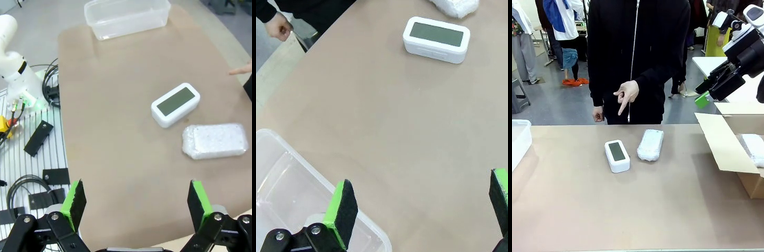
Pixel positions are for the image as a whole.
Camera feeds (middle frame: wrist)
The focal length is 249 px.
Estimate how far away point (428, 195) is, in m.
0.447
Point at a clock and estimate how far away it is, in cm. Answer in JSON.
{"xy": [436, 40], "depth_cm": 49.5}
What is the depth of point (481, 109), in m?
0.489
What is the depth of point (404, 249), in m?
0.417
